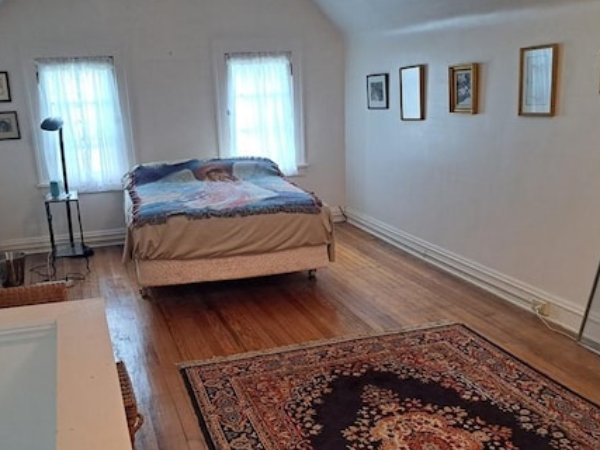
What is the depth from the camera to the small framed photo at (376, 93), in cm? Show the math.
Edges: (377, 73), (377, 110)
True size parallel to the image plane ≈ 34.4 cm
Size in pixels = 110 − 73 = 37 px
Focal length ≈ 610 px
Distance from the camera = focal length × true size ÷ size in pixels = 610 × 34.4 ÷ 37 = 567.1 cm
